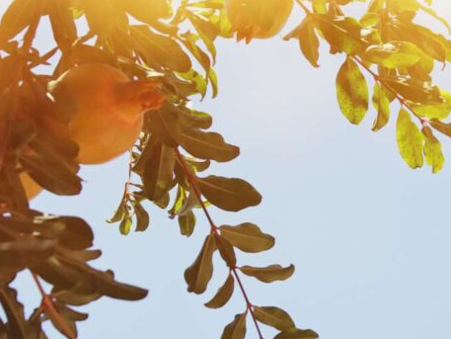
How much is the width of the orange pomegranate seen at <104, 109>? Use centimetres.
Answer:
7.1 cm
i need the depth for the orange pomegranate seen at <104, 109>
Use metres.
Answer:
0.865 m
